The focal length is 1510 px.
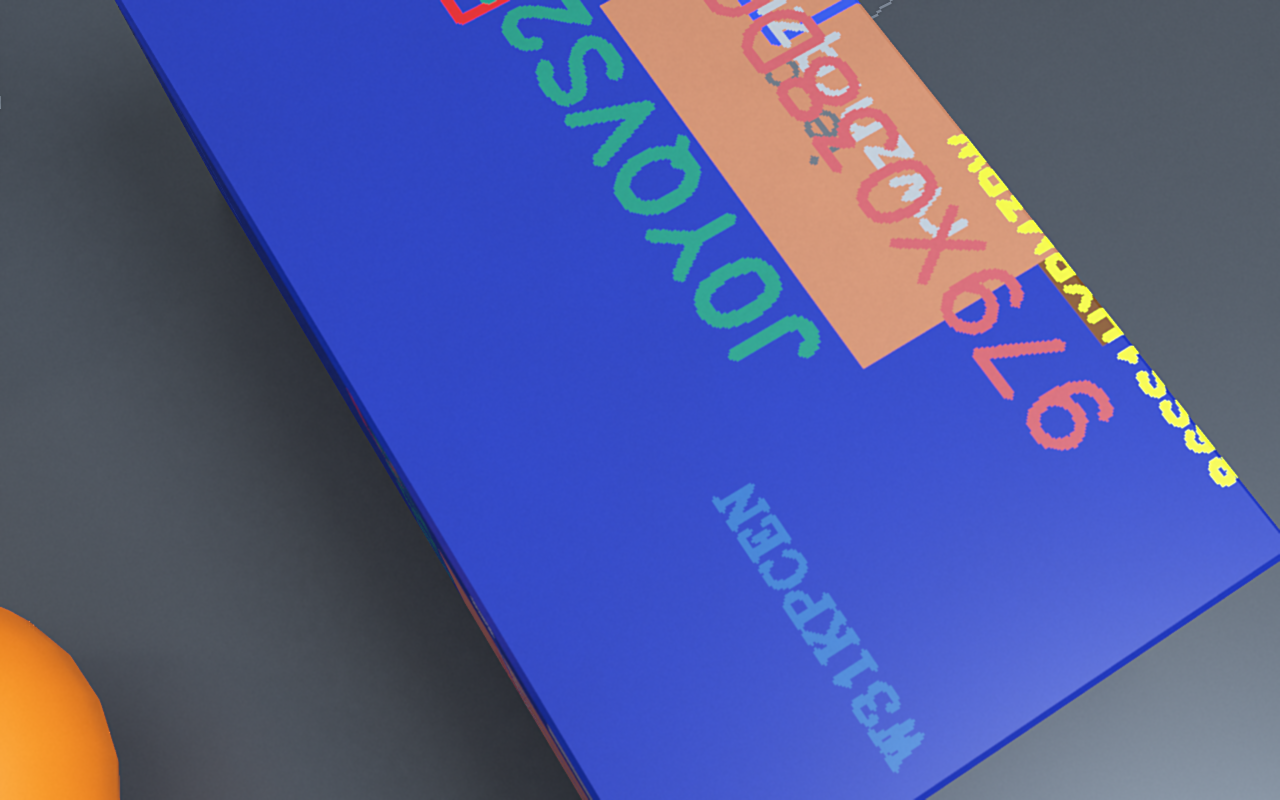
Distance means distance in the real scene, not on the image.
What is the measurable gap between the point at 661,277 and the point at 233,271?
10.3cm

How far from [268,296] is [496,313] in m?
0.084

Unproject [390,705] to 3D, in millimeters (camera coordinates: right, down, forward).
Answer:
(-41, 50, 246)

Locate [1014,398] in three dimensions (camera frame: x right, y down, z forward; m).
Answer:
(0.049, 0.000, 0.199)

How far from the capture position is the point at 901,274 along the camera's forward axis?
20.5cm

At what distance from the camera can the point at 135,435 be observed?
262mm

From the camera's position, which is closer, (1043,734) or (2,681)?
(2,681)

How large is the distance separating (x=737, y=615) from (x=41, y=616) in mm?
129

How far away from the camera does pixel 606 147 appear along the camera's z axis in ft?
0.694

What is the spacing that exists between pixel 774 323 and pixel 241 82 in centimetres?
8.4

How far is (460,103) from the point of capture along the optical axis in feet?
0.702

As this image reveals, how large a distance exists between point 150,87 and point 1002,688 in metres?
0.195

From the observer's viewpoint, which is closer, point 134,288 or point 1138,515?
point 1138,515

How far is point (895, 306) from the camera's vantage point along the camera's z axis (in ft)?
0.667

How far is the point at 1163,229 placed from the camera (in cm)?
27.6

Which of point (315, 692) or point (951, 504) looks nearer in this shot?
point (951, 504)

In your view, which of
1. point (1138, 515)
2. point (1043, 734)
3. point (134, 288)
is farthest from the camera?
point (134, 288)

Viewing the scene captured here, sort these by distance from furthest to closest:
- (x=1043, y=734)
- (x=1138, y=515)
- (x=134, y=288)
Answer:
(x=134, y=288) → (x=1043, y=734) → (x=1138, y=515)

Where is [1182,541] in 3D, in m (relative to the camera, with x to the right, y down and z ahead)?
(0.069, 0.018, 0.192)

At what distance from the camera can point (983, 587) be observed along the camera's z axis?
0.190m

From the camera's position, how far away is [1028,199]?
278 millimetres

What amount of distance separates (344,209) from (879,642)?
0.093 metres

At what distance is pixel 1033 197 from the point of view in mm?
278
